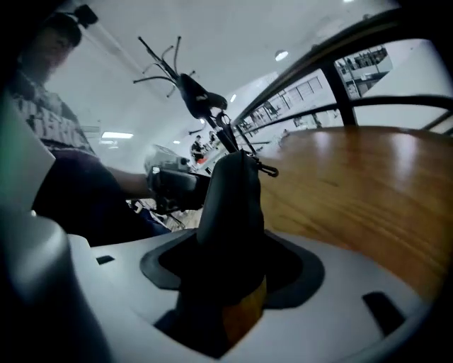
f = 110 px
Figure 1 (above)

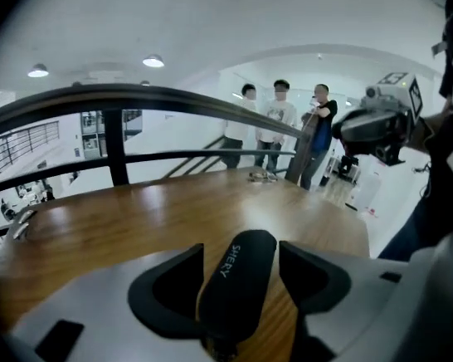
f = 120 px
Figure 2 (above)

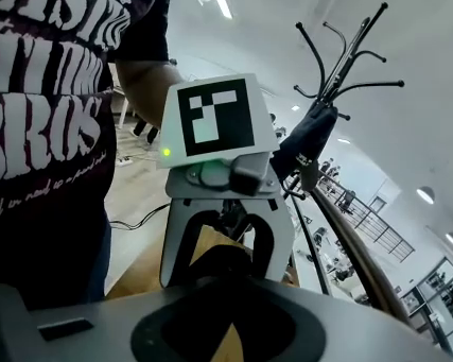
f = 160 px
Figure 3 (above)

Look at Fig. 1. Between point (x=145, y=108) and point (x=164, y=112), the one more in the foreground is point (x=145, y=108).
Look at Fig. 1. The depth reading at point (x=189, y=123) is 13.2 feet.
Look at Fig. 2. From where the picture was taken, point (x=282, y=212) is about 1.1 feet away.
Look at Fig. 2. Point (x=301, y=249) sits 0.2 feet from the camera.
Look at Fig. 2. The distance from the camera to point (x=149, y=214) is 0.8 feet.
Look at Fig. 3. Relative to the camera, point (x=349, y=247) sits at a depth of 1.6 feet.
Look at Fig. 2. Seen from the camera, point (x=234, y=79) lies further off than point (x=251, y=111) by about 7.8 feet.
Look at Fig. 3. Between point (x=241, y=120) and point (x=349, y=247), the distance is 2.3 feet.
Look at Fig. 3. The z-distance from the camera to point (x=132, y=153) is 8.0 feet.
